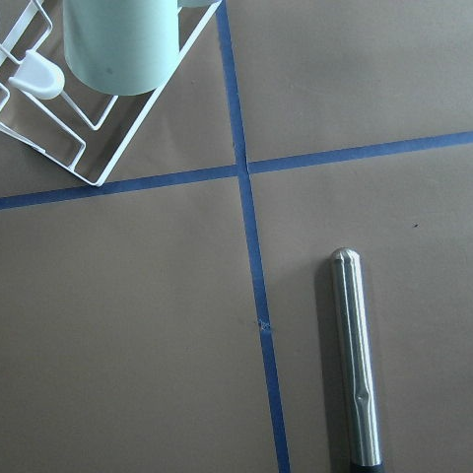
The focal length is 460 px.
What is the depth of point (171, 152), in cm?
38.7
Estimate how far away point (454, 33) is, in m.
0.380
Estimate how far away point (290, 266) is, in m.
0.385
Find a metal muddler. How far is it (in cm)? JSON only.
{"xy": [367, 458], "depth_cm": 36.7}
